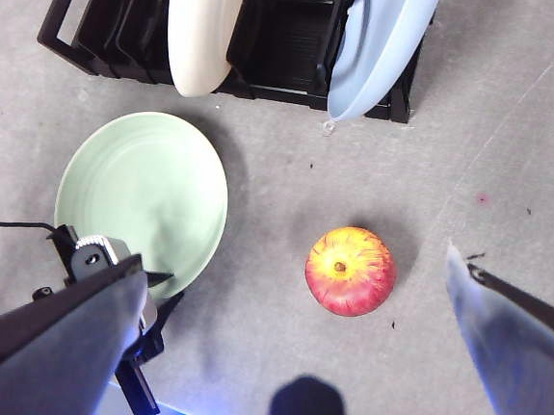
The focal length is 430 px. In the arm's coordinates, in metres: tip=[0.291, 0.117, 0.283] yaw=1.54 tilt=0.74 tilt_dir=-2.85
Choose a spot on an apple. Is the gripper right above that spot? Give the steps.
Apple: at (351, 272)
Spot straight below the gripper: (374, 304)
Offset right in the image ≈ -0.016 m
Offset up in the image ≈ 0.024 m
Image right, in the arm's axes = (cos(yaw), sin(yaw)) = (cos(1.54), sin(1.54)) = (0.031, 1.000)
Image up, in the arm's axes = (-sin(yaw), cos(yaw)) = (-1.000, 0.031)
Move = offset right * image right + offset up * image up = -0.016 * (0.031, 1.000) + 0.024 * (-1.000, 0.031) = (-0.024, -0.015) m
Target = tip + move = (0.291, 0.117) + (-0.024, -0.015) = (0.267, 0.102) m
Length of the move = sqrt((-0.024)^2 + (-0.015)^2) = 0.028 m
Lined up (within 0.02 m)? 0.028 >= 0.02, so no
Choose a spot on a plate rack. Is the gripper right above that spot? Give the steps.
Plate rack: at (284, 44)
Spot straight below the gripper: (374, 304)
Offset right in the image ≈ -0.087 m
Offset up in the image ≈ 0.271 m
Image right, in the arm's axes = (cos(yaw), sin(yaw)) = (cos(1.54), sin(1.54)) = (0.031, 1.000)
Image up, in the arm's axes = (-sin(yaw), cos(yaw)) = (-1.000, 0.031)
Move = offset right * image right + offset up * image up = -0.087 * (0.031, 1.000) + 0.271 * (-1.000, 0.031) = (-0.274, -0.079) m
Target = tip + move = (0.291, 0.117) + (-0.274, -0.079) = (0.017, 0.038) m
Length of the move = sqrt((-0.274)^2 + (-0.079)^2) = 0.285 m
Lined up (within 0.02 m)? 0.285 >= 0.02, so no
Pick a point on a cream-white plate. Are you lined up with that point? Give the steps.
Cream-white plate: at (201, 20)
Spot straight below the gripper: (374, 304)
Offset right in the image ≈ -0.106 m
Offset up in the image ≈ 0.195 m
Image right, in the arm's axes = (cos(yaw), sin(yaw)) = (cos(1.54), sin(1.54)) = (0.031, 1.000)
Image up, in the arm's axes = (-sin(yaw), cos(yaw)) = (-1.000, 0.031)
Move = offset right * image right + offset up * image up = -0.106 * (0.031, 1.000) + 0.195 * (-1.000, 0.031) = (-0.198, -0.100) m
Target = tip + move = (0.291, 0.117) + (-0.198, -0.100) = (0.093, 0.017) m
Length of the move = sqrt((-0.198)^2 + (-0.100)^2) = 0.222 m
Lined up (within 0.02 m)? 0.222 >= 0.02, so no
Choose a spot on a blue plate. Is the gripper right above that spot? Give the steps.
Blue plate: at (389, 31)
Spot straight below the gripper: (374, 304)
Offset right in the image ≈ 0.028 m
Offset up in the image ≈ 0.161 m
Image right, in the arm's axes = (cos(yaw), sin(yaw)) = (cos(1.54), sin(1.54)) = (0.031, 1.000)
Image up, in the arm's axes = (-sin(yaw), cos(yaw)) = (-1.000, 0.031)
Move = offset right * image right + offset up * image up = 0.028 * (0.031, 1.000) + 0.161 * (-1.000, 0.031) = (-0.160, 0.033) m
Target = tip + move = (0.291, 0.117) + (-0.160, 0.033) = (0.131, 0.150) m
Length of the move = sqrt((-0.160)^2 + 0.033^2) = 0.163 m
Lined up (within 0.02 m)? 0.163 >= 0.02, so no
